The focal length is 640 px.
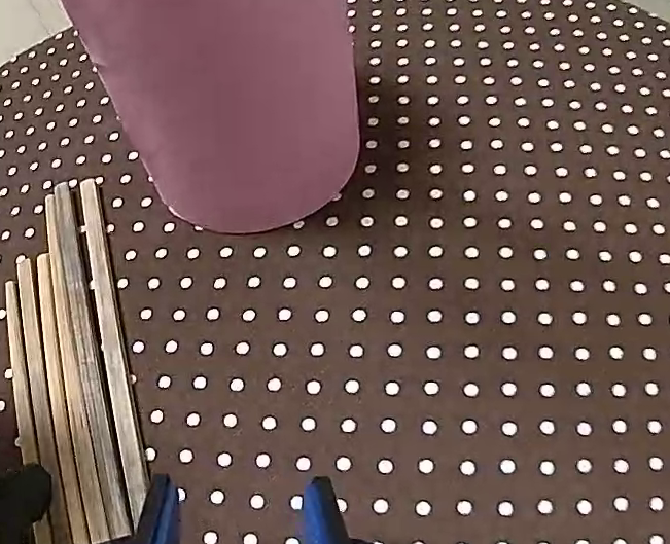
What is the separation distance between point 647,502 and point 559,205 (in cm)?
10.2

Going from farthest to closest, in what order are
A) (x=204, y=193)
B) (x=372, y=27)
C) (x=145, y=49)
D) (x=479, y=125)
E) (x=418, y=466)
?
1. (x=372, y=27)
2. (x=479, y=125)
3. (x=204, y=193)
4. (x=418, y=466)
5. (x=145, y=49)

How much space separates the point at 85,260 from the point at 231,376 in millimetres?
72

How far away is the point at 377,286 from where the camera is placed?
0.654ft

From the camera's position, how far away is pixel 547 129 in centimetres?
22.9

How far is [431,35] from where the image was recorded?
0.261 meters

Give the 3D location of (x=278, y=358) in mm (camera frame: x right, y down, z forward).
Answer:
(-17, 26, 189)

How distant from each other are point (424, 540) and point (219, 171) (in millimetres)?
121

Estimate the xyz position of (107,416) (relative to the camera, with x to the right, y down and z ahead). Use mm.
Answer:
(-68, 44, 180)

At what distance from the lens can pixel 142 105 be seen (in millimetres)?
168

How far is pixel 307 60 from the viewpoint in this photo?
165 mm

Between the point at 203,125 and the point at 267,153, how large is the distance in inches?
0.87

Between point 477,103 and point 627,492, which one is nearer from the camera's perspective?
point 627,492

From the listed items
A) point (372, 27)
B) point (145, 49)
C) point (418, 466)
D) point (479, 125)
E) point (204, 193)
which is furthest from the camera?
point (372, 27)

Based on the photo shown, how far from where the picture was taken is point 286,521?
163 mm

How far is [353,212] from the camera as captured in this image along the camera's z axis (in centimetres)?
21.5

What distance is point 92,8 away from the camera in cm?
13.6

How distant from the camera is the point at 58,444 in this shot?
175 mm

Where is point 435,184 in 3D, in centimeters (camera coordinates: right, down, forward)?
(3.5, -3.1, 21.9)

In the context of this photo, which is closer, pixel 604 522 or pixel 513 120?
pixel 604 522

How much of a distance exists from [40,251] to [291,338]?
10.3 centimetres

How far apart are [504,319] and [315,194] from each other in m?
0.073
